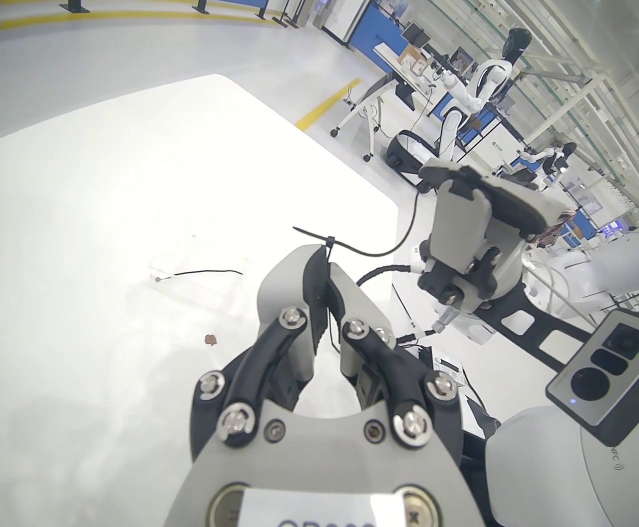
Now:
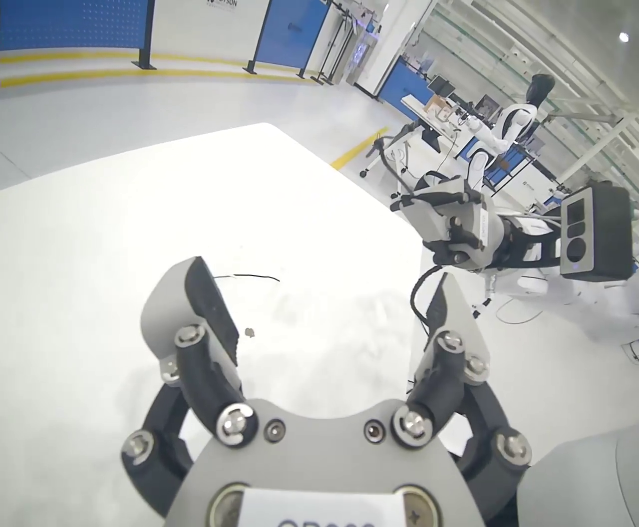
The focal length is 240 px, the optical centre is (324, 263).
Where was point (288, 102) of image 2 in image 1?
[247, 47]
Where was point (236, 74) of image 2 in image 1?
[185, 14]
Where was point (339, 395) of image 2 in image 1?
[314, 392]
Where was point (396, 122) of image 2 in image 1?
[368, 73]
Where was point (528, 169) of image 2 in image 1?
[498, 129]
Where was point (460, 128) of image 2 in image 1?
[435, 83]
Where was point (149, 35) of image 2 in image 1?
out of view
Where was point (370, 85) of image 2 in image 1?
[340, 30]
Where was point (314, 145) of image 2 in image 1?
[279, 100]
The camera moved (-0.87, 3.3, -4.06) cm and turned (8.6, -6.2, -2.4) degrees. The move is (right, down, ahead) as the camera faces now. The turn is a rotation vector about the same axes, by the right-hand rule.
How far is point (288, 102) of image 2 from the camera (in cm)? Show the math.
Same point in image 1: (247, 47)
Lens distortion: too large to triangulate
Depth: about 283.4 cm
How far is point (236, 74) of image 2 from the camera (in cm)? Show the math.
Same point in image 1: (185, 14)
Lens distortion: too large to triangulate
Depth: about 256.2 cm
